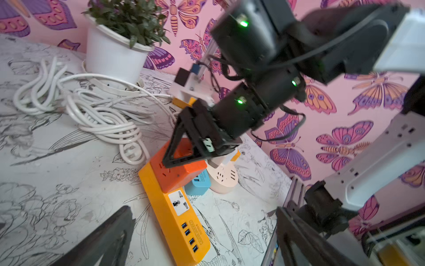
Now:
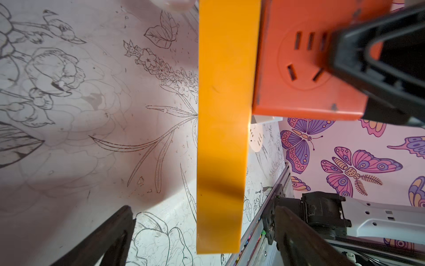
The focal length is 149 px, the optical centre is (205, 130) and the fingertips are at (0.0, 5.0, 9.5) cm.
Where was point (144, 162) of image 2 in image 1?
[130, 240]
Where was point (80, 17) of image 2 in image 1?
[74, 177]
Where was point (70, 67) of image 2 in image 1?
[72, 206]
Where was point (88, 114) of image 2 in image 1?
[86, 226]
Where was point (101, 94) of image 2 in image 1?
[91, 210]
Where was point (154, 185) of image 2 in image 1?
[142, 254]
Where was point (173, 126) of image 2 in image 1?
[147, 205]
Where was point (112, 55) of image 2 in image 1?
[95, 185]
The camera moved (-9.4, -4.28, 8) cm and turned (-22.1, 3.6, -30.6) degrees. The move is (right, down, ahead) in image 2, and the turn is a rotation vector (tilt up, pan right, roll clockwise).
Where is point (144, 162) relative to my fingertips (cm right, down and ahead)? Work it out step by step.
In image 1: (130, 240)
Lens distortion: small
With the camera's turn undone = (130, 240) rotated by (22.1, -3.6, 30.6) degrees = (101, 125)
Disparity in x = 101 - 144 = -43 px
Pixels from centre = 101 - 205 = -104 px
Depth = (focal length · move right - pixels from centre · move ahead) / disparity = (149 · (-9.4) - (-104) · 8) / (-43) = (-1400.6 - (-832)) / (-43) = -568.6 / (-43) = 13.2 cm
Right of the camera ≈ -5.4 cm
Down from the camera ≈ 2.6 cm
From the fingertips = (right, down, depth) - fingertips = (-5.4, 2.6, 13.2) - (0.0, 5.0, 9.5) = (-5.4, -2.4, 3.7) cm
Between the fingers? no
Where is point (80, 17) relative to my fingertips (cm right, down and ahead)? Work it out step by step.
In image 1: (74, 177)
Lens distortion: small
With the camera's turn undone = (74, 177) rotated by (22.1, -3.6, 30.6) degrees = (59, 38)
Disparity in x = 59 - 80 = -21 px
Pixels from centre = 59 - 205 = -146 px
Depth = (focal length · move right - pixels from centre · move ahead) / disparity = (149 · (-9.4) - (-146) · 8) / (-21) = (-1400.6 - (-1168)) / (-21) = -232.6 / (-21) = 11.1 cm
Right of the camera ≈ -9.4 cm
Down from the camera ≈ -7.9 cm
From the fingertips = (right, down, depth) - fingertips = (-9.4, -7.9, 11.1) - (0.0, 5.0, 9.5) = (-9.4, -12.9, 1.6) cm
Between the fingers? no
